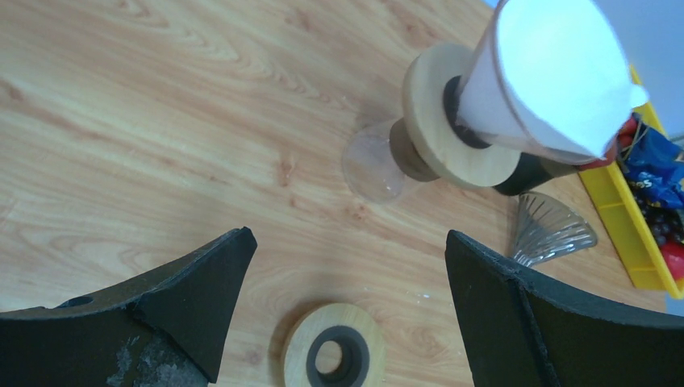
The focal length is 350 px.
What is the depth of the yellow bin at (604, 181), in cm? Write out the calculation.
Actual size ~ 6.7 cm
Edge pixels: (614, 245), (648, 225)
Size in pixels = sqrt((648 - 614)**2 + (245 - 225)**2) = 39 px
Distance from the camera = focal length * actual size / size in pixels = 350 * 6.7 / 39 = 60.1 cm
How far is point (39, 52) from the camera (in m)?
0.265
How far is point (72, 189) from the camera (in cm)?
25.8
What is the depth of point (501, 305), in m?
0.096
